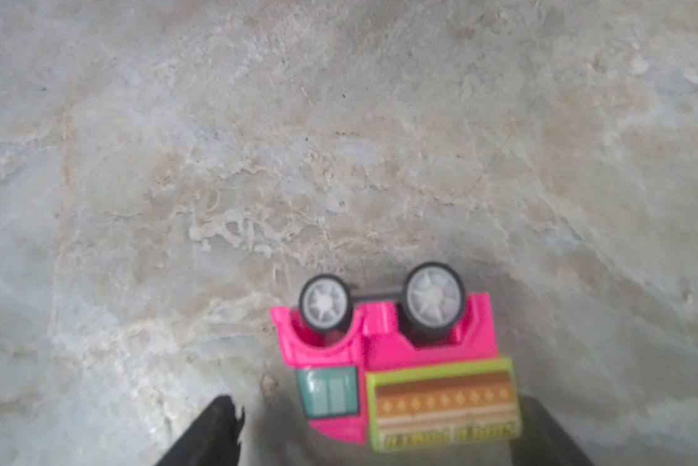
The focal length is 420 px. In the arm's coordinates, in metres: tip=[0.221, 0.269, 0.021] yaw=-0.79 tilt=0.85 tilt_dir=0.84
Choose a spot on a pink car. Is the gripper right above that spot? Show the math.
Pink car: at (391, 357)
Spot straight below the gripper: (368, 419)
Offset right in the picture ≈ 0.005 m
Offset up in the picture ≈ 0.012 m
Picture right, in the arm's axes = (cos(yaw), sin(yaw)) = (cos(-0.79), sin(-0.79)) = (0.704, -0.710)
Picture up, in the arm's axes = (-sin(yaw), cos(yaw)) = (0.710, 0.704)
Move = offset right × picture right + offset up × picture up = 0.005 × (0.704, -0.710) + 0.012 × (0.710, 0.704) = (0.012, 0.005) m
Target = tip + move = (0.221, 0.269) + (0.012, 0.005) = (0.233, 0.274) m
Length of the move = √(0.012² + 0.005²) = 0.013 m
Lined up (within 0.02 m)? 0.013 < 0.02, so yes
